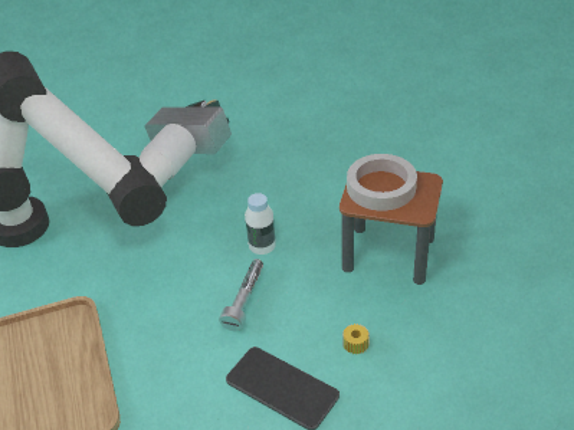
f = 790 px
1. Camera-to-phone at (282, 387) range? In centimeters, please. Round it. Leave out the unit.
109
2. Give me the depth of the bolt at (236, 312). In centimeters, please. Round it. Leave out the unit.
116
3. what depth is the gear at (356, 338) at
In centimeters, please. Round it. Leave out the unit.
113
4. Distance of the gear at (356, 338) relative to the bolt at (236, 312)? In centimeters, please. Round it. Leave out the unit.
18
5. Which sits closer to the camera, point (423, 242) or point (458, 197), in this frame?
point (423, 242)
